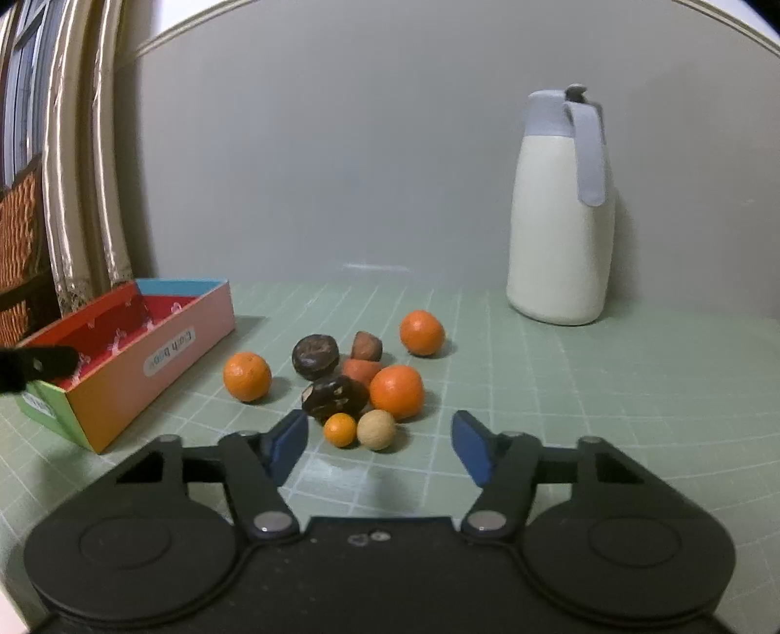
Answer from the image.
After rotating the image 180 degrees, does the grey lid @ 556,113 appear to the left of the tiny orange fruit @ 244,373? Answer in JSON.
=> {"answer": "yes"}
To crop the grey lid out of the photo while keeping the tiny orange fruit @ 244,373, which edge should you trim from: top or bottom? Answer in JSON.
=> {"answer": "top"}
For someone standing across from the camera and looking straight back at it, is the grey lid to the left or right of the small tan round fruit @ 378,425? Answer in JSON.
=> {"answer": "left"}
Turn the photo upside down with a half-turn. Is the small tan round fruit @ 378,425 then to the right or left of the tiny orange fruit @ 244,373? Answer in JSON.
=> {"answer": "left"}
